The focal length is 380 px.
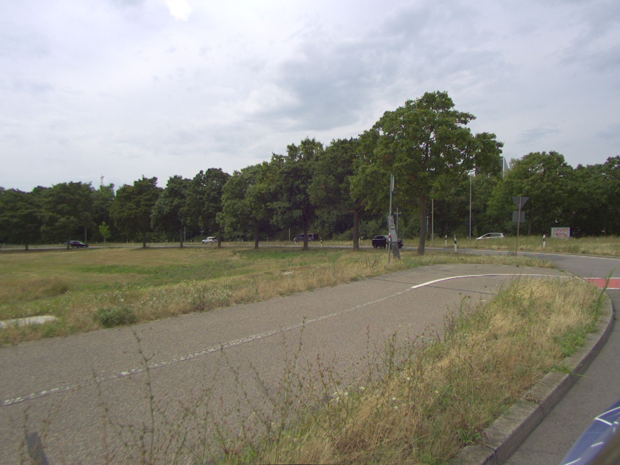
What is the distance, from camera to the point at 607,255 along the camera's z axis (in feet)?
80.8

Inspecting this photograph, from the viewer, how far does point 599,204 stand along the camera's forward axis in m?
55.4

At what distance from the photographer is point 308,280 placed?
929 centimetres

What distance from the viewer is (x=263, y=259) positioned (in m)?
38.8

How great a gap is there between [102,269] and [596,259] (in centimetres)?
5186

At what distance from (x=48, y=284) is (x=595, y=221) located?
2847 inches

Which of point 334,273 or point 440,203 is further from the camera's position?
point 440,203

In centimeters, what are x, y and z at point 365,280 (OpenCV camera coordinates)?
(143, 120, 1000)

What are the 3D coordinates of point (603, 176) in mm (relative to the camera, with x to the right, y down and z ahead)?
(43224, -7938, 57900)

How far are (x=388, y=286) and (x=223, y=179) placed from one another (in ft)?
195

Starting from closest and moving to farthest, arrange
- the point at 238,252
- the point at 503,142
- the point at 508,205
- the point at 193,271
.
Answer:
the point at 503,142 → the point at 193,271 → the point at 238,252 → the point at 508,205

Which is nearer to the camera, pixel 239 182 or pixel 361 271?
pixel 361 271

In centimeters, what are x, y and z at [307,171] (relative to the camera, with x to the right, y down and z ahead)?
(-30, -650, 4251)

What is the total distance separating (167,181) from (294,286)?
7058 centimetres

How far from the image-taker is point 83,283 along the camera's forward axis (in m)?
38.4

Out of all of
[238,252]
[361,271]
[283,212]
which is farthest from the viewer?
[238,252]

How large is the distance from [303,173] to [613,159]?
4573 centimetres

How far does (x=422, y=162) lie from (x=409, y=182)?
1.53m

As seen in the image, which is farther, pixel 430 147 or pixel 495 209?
pixel 495 209

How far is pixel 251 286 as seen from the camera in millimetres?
8096

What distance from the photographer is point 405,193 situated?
97.2 feet

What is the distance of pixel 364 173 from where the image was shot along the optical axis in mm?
24983

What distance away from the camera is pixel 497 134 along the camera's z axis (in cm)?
2441
